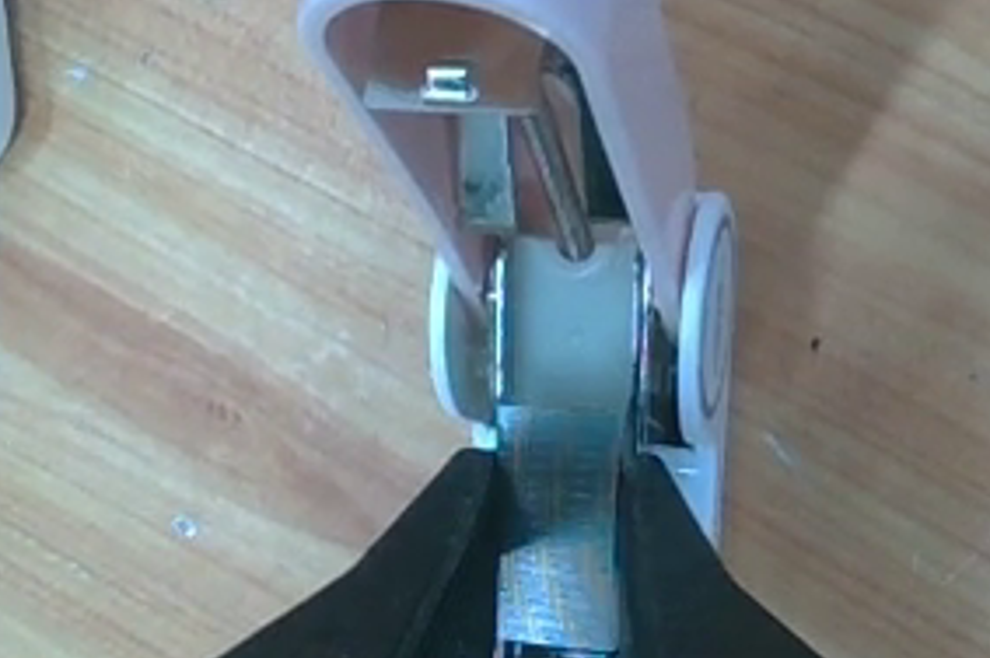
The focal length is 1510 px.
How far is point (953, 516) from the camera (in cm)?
16.6
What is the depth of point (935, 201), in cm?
16.2
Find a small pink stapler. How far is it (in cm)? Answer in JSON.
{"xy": [484, 15], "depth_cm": 10.3}
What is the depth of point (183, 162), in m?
0.179
